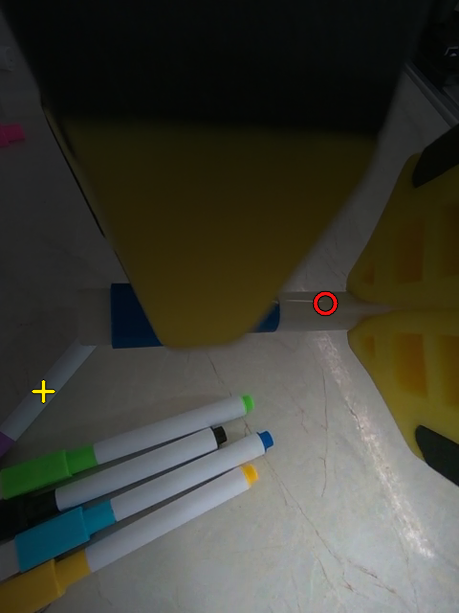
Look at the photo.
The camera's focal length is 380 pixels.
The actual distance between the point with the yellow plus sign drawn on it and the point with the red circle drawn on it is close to 138mm.
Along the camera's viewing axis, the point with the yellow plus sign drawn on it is 166mm out.
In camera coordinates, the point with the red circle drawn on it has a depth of 83mm.
